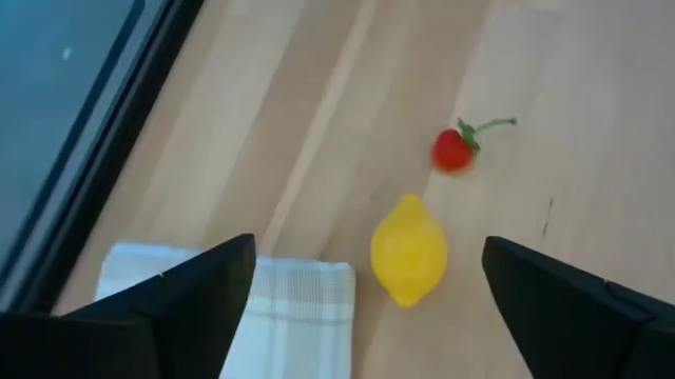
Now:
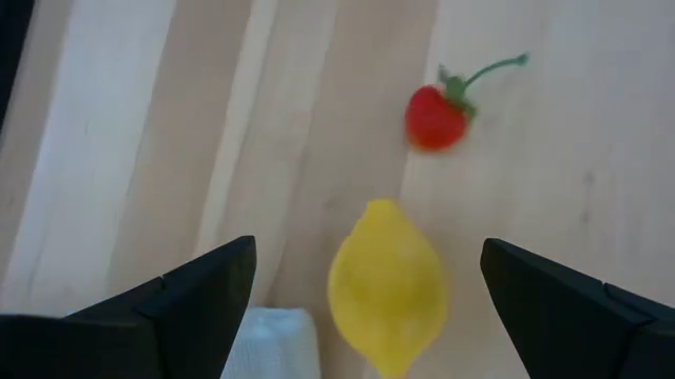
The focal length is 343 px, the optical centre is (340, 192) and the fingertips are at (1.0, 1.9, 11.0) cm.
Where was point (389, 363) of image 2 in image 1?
[404, 297]
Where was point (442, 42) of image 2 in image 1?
[465, 97]
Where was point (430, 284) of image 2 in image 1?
[437, 252]
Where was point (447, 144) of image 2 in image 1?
[459, 169]
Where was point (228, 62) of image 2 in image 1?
[316, 93]
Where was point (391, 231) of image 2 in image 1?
[416, 215]
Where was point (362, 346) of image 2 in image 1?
[389, 286]
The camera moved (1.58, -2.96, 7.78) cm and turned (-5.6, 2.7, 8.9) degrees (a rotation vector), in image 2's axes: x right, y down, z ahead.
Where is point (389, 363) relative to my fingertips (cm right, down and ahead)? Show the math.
In image 1: (404, 297)
Lens distortion: small
Without the rotation = (404, 297) rotated by (5.6, -2.7, -8.9) degrees = (399, 251)
Parallax in y = 251 - 363 = -112 px
Pixels from centre = 251 - 192 = 59 px
Depth = (focal length * move down - pixels from centre * move ahead) / parallax = (343 * (-2.96) - 59 * 7.78) / (-112) = (-1015.28 - 459.02) / (-112) = -1474.3 / (-112) = 13.2 cm
Right of the camera = (x - centre x) * depth / focal length = (389 - 340) * 13.2 / 343 = 1.9 cm
Down from the camera = (y - centre y) * depth / focal length = (363 - 192) * 13.2 / 343 = 6.6 cm
Offset = (right, down, depth) - fingertips = (1.9, 6.6, 13.2) - (1.0, 1.9, 11.0) = (0.9, 4.7, 2.2) cm
Between the fingers? no
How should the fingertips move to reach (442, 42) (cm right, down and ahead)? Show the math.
In image 1: (465, 97)
Lens distortion: small
Without the rotation = (465, 97) rotated by (5.6, -2.7, -8.9) degrees = (432, 44)
Parallax in x = 432 - 442 = -10 px
Pixels from centre = 432 - 340 = 92 px
Depth = (focal length * move right - pixels from centre * move ahead) / parallax = (343 * 1.58 - 92 * 7.78) / (-10) = (541.94 - 715.76) / (-10) = -173.82 / (-10) = 17.4 cm
Right of the camera = (x - centre x) * depth / focal length = (442 - 340) * 17.4 / 343 = 5.2 cm
Down from the camera = (y - centre y) * depth / focal length = (42 - 192) * 17.4 / 343 = -7.6 cm
Offset = (right, down, depth) - fingertips = (5.2, -7.6, 17.4) - (1.0, 1.9, 11.0) = (4.2, -9.5, 6.4) cm
Between the fingers? no
